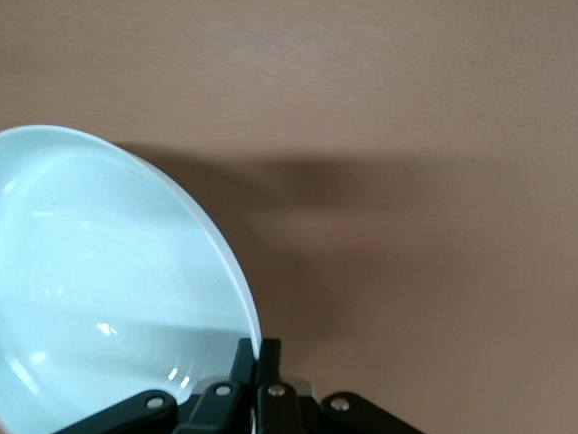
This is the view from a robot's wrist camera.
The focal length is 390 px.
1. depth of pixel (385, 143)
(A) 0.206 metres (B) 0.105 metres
A
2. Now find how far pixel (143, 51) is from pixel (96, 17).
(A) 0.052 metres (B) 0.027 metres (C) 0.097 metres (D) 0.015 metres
B
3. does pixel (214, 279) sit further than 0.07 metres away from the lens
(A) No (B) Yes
B
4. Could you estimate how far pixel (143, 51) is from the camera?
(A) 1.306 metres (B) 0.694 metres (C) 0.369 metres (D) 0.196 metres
D
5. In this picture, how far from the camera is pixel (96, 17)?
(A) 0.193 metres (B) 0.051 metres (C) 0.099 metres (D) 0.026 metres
A
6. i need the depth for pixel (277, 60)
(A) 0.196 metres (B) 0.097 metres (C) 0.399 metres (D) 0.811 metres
A
